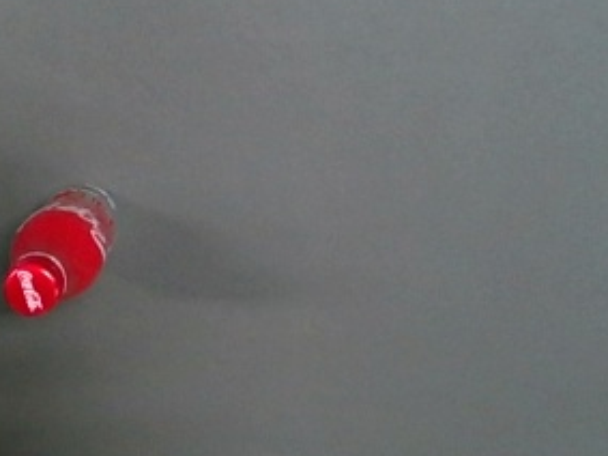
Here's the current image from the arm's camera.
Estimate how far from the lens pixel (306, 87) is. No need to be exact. approx. 58 centimeters
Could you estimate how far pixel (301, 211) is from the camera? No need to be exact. approx. 59 centimeters
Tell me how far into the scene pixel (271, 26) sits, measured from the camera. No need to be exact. approx. 56 centimeters
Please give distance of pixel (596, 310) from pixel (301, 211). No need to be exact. approx. 23 centimeters
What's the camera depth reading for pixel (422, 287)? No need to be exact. approx. 61 centimeters
